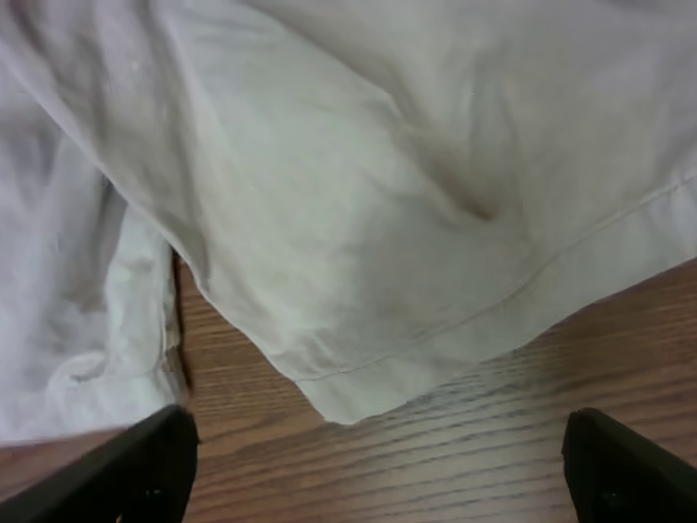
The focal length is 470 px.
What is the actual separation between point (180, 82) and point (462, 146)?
5.07 inches

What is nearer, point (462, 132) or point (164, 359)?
point (462, 132)

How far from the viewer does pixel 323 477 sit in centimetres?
26.1

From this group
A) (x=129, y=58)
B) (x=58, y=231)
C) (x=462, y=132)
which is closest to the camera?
(x=462, y=132)

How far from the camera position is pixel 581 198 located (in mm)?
189

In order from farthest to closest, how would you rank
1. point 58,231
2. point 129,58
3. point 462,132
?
1. point 58,231
2. point 129,58
3. point 462,132

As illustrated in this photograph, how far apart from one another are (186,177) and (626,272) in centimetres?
20.3

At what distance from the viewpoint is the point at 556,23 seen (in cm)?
17.4

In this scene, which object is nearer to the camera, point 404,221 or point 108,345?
point 404,221

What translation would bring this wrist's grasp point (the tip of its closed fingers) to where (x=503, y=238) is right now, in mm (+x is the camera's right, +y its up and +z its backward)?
(62, 44, -107)

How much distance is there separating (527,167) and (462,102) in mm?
38

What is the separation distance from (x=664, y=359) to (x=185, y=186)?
23.4 cm

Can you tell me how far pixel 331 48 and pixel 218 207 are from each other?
3.52 inches

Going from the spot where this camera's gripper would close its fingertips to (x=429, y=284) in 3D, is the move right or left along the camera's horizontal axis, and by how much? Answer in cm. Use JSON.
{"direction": "right", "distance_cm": 3.1}

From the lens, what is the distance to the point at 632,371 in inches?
8.05

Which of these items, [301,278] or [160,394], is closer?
[301,278]

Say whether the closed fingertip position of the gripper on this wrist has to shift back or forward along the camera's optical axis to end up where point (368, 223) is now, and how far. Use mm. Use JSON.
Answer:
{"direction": "forward", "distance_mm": 119}

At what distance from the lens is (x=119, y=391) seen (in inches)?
10.80

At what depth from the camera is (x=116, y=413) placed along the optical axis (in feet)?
0.919

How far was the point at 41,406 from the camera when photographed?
0.963ft

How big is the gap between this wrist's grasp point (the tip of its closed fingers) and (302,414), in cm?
16.7

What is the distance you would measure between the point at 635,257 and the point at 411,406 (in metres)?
0.124

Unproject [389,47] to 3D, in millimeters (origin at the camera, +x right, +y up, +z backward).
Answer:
(17, 87, -190)

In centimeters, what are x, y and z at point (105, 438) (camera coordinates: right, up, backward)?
(-14.5, -10.6, -29.0)

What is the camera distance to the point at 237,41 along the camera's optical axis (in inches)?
8.04

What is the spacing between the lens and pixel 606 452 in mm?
75

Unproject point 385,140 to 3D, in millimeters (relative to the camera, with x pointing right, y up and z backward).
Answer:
(16, 52, -202)
